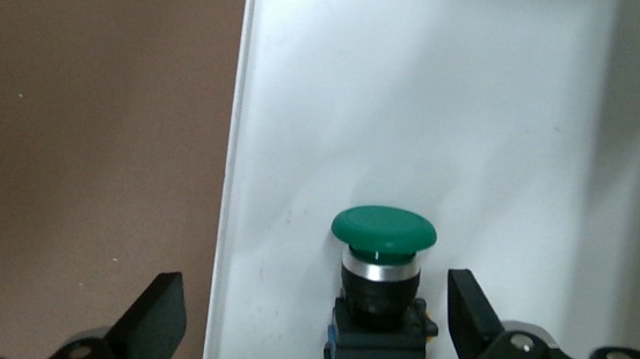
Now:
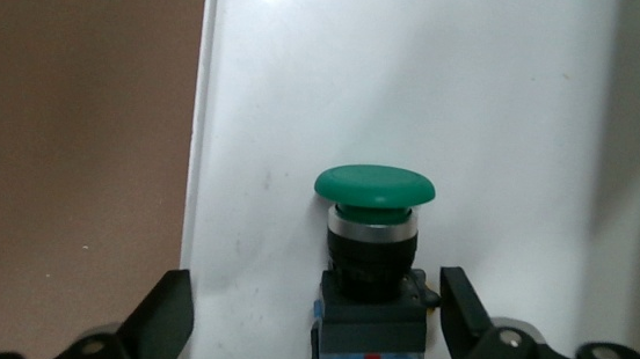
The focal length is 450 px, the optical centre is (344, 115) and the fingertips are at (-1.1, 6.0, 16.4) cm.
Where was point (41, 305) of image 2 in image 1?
[73, 310]
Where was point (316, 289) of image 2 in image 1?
[330, 314]
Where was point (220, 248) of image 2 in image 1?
[246, 274]
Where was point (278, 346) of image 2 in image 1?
out of view
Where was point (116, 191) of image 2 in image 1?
[144, 209]
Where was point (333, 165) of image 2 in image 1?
[347, 206]
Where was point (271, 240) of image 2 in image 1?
[291, 269]
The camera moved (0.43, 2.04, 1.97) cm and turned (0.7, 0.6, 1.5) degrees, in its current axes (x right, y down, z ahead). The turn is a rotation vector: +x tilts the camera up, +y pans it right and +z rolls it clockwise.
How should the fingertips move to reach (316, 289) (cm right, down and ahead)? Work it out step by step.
Match in image 1: (330, 314)
Lens distortion: small
Corrected for the turn = (330, 314) rotated by (-0.7, -0.6, -1.5) degrees = (331, 321)
Parallax in y = 321 - 289 = 32 px
Pixels from centre = 321 - 115 = 206 px
Depth = (focal length × move down - pixels from centre × move ahead) / parallax = (450 × 2.04 - 206 × 1.97) / 32 = (918 - 405.82) / 32 = 512.18 / 32 = 16.0 cm
Right of the camera = (x - centre x) × depth / focal length = (316 - 344) × 16.0 / 450 = -1.0 cm
Down from the camera = (y - centre y) × depth / focal length = (289 - 115) × 16.0 / 450 = 6.2 cm
Offset = (right, down, depth) - fingertips = (-1.0, 6.2, 16.0) - (-1.1, 6.0, 16.4) = (0.1, 0.2, -0.4) cm
Between the fingers? yes
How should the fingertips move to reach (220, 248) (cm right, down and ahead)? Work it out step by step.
Match in image 1: (246, 274)
Lens distortion: small
Corrected for the turn = (246, 274) rotated by (-0.7, -0.6, -1.5) degrees = (245, 283)
Parallax in y = 283 - 248 = 35 px
Pixels from centre = 283 - 115 = 168 px
Depth = (focal length × move down - pixels from centre × move ahead) / parallax = (450 × 2.04 - 168 × 1.97) / 35 = (918 - 330.96) / 35 = 587.04 / 35 = 16.8 cm
Right of the camera = (x - centre x) × depth / focal length = (220 - 344) × 16.8 / 450 = -4.6 cm
Down from the camera = (y - centre y) × depth / focal length = (248 - 115) × 16.8 / 450 = 5.0 cm
Offset = (right, down, depth) - fingertips = (-4.6, 5.0, 16.8) - (-1.1, 6.0, 16.4) = (-3.5, -1.0, 0.4) cm
Between the fingers? maybe
